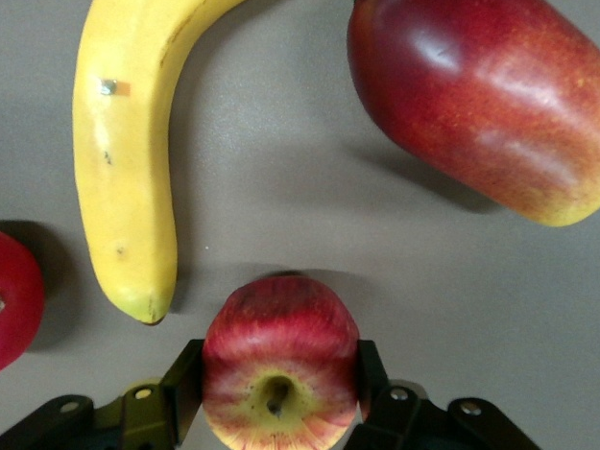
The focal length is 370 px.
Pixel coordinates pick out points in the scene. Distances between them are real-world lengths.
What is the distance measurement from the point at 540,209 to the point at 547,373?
0.11 metres

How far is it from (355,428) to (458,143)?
0.10 metres

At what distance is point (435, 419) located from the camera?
0.11 metres

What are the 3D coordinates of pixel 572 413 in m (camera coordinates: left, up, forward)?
(-0.148, -0.102, 0.198)

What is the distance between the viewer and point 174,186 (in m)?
0.18

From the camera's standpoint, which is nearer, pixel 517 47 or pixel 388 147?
pixel 517 47

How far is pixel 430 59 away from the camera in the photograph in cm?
11.9

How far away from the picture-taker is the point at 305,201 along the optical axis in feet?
0.60

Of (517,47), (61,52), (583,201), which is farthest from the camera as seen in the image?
(61,52)

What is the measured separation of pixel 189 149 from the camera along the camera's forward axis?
18.0 centimetres

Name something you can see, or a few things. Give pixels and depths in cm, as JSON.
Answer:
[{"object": "banana", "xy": [124, 167], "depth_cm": 14.7}, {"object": "red-yellow mango-like fruit", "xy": [484, 100], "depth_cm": 11.8}, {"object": "smooth red round fruit", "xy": [14, 296], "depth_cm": 16.1}, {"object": "apple", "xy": [279, 341], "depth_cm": 13.2}]

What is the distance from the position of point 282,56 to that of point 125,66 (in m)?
0.07

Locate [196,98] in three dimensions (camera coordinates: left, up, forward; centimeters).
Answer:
(4.9, 5.9, 17.5)

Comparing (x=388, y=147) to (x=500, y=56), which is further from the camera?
(x=388, y=147)

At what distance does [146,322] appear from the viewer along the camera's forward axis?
178 millimetres

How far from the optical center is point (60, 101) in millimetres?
179

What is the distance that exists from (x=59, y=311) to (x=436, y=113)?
0.21 metres

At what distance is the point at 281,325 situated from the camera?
0.442ft
